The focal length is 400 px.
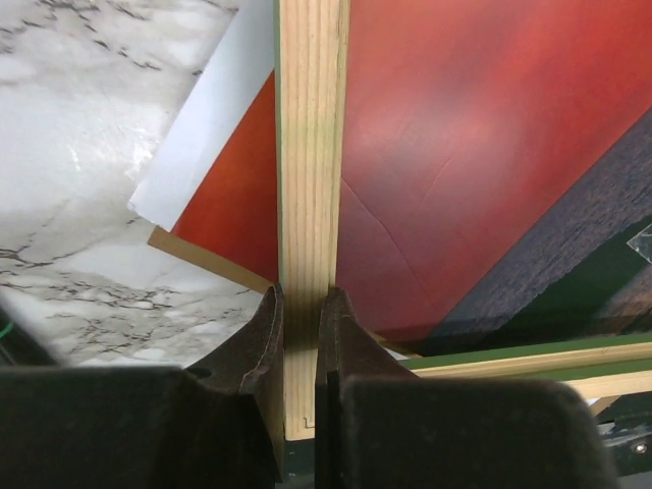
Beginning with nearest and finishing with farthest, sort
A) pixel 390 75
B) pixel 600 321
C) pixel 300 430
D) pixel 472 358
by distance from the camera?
1. pixel 390 75
2. pixel 300 430
3. pixel 472 358
4. pixel 600 321

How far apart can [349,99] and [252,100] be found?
33mm

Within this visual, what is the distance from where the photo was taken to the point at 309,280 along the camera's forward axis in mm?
133

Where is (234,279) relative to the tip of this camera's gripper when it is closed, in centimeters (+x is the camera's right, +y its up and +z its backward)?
(-3.4, 0.6, -2.1)

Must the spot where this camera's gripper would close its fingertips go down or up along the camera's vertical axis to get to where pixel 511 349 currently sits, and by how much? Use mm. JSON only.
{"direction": "down", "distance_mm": 30}

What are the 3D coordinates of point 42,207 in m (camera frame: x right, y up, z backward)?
(-0.102, 0.015, -0.140)

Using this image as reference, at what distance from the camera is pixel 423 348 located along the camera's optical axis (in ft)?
0.678

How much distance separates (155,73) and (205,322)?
103mm

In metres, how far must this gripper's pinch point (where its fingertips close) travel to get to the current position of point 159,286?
0.066

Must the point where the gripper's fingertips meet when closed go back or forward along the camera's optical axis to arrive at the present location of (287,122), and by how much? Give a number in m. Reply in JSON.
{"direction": "back", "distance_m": 0.037}

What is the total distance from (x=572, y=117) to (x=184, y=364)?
0.200m

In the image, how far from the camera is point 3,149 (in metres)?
0.128

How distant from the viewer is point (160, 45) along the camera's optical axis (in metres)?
0.122

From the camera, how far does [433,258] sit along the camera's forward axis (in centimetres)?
17.8

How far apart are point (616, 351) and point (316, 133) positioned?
0.626 ft

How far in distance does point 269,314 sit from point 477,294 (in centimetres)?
12.1

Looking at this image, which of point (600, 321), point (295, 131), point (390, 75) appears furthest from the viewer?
point (600, 321)

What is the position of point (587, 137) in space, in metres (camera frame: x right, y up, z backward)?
(0.107, 0.047, -0.164)

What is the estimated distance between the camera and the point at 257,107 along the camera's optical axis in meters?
0.135

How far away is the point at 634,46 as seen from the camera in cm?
14.8

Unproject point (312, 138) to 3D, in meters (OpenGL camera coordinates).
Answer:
(-0.005, 0.032, -0.115)

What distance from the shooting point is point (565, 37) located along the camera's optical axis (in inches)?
5.54

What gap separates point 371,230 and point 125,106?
9.9 cm

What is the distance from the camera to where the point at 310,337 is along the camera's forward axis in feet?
0.466

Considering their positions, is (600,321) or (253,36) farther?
(600,321)

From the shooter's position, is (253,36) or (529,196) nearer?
(253,36)
